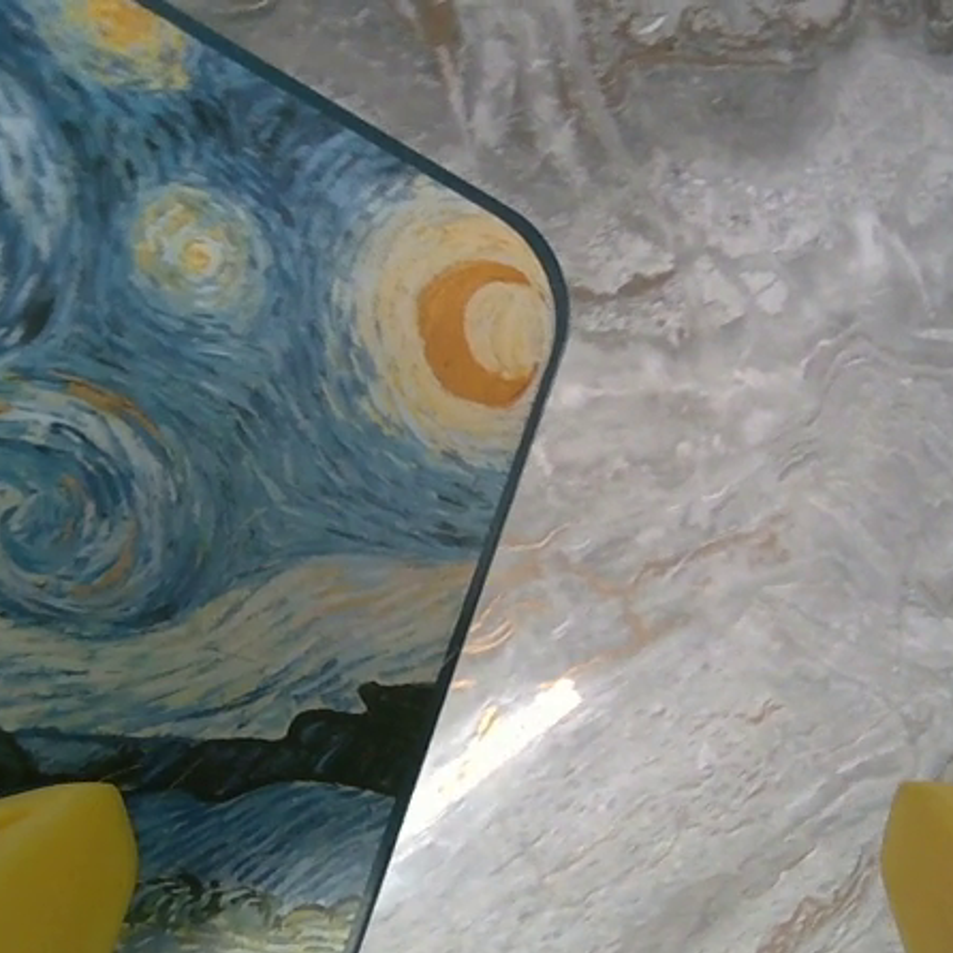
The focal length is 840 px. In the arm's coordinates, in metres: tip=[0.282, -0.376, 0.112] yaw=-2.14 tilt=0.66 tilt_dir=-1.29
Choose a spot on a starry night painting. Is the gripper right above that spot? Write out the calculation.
Starry night painting: pixel (174, 368)
Where the gripper would land: (297, 693)
Offset right in the picture ≈ -0.033 m
Offset up in the picture ≈ 0.052 m
Picture right, in the arm's axes = (cos(yaw), sin(yaw)) = (cos(-2.14), sin(-2.14)) = (-0.539, -0.842)
Picture up, in the arm's axes = (-sin(yaw), cos(yaw)) = (0.842, -0.539)
Move = offset right * picture right + offset up * picture up = -0.033 * (-0.539, -0.842) + 0.052 * (0.842, -0.539) = (0.062, 0.000) m
Goal = tip + move = (0.282, -0.376) + (0.062, 0.000) = (0.344, -0.376) m
Distance to move = sqrt(0.062^2 + 0.000^2) = 0.062 m
Lined up (within 0.02 m)? 0.062 >= 0.02, so no
